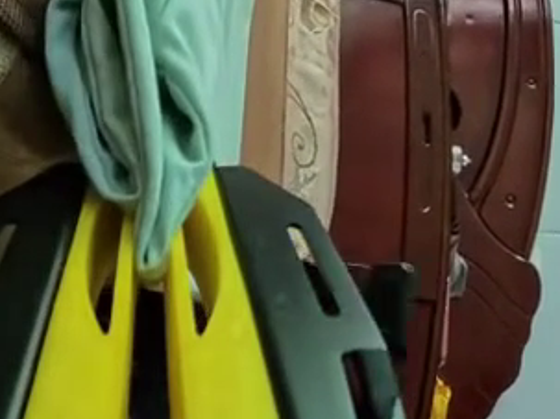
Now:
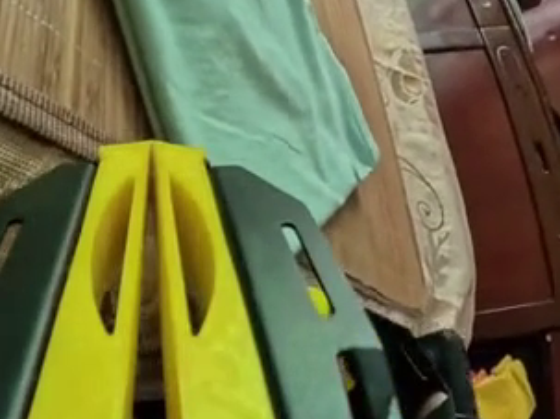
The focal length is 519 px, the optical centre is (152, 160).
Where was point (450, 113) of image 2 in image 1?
[349, 56]
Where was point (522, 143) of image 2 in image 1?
[411, 108]
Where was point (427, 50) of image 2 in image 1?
out of view
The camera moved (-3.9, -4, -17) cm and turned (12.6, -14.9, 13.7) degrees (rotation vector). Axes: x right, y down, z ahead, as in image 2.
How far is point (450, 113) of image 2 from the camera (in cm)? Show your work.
Match in image 1: (349, 56)
Lens distortion: too large to triangulate
Depth by eye ≈ 190.2 cm
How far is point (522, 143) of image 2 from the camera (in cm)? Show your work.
Match in image 1: (411, 108)
Lens distortion: too large to triangulate
Depth by eye ≈ 176.6 cm
